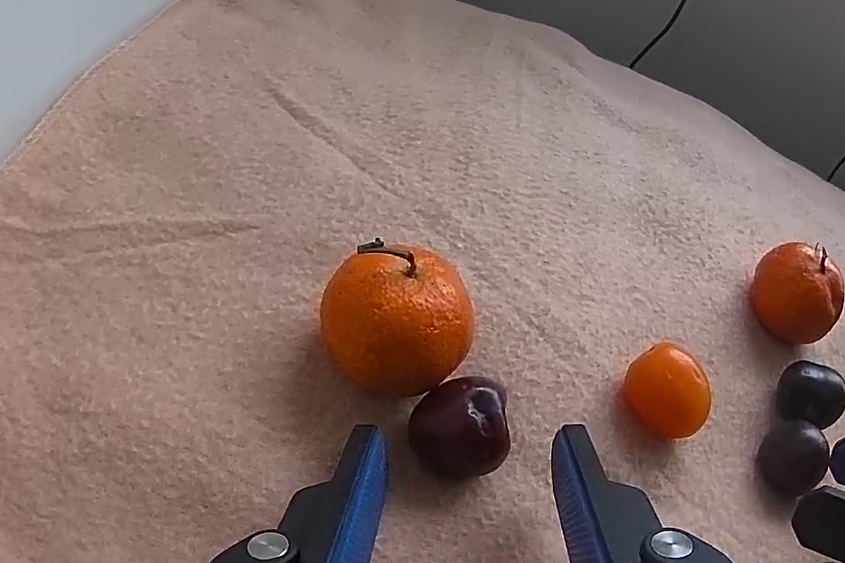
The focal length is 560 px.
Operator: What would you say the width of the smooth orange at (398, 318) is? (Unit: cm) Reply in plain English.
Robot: The estimated width of the smooth orange at (398, 318) is 3.5 cm.
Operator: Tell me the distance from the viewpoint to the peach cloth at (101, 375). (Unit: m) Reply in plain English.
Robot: Seen from the camera, the peach cloth at (101, 375) lies at a depth of 0.108 m.
